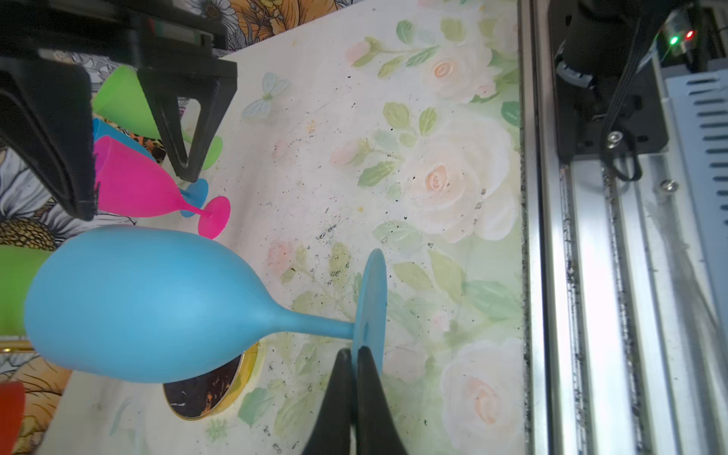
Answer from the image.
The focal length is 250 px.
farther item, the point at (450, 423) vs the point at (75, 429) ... point at (75, 429)
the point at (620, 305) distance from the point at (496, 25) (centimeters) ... 32
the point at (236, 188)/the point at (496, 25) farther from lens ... point at (236, 188)
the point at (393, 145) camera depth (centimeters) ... 33
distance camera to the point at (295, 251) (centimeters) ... 34
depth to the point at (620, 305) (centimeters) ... 20
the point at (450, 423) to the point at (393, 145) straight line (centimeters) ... 28
